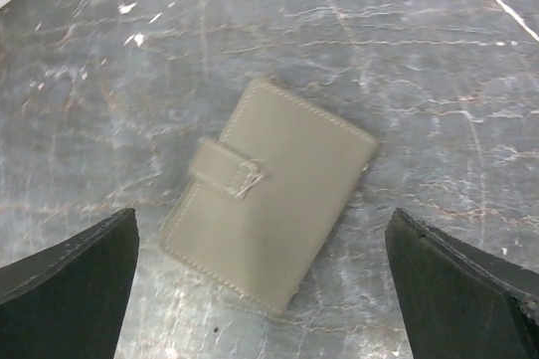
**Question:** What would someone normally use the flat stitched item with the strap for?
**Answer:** It looks like a wallet or small case, normally used to carry things like cards or cash.

**Question:** Not the length, the width: how wide is the card holder at (269,191) (cm)?
**Answer:** 8.2

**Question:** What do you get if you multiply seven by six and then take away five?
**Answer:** You get thirty-seven.

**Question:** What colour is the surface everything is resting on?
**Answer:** The surface is grey with pale, whitish veins.

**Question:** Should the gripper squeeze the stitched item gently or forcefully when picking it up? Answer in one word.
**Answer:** Gently

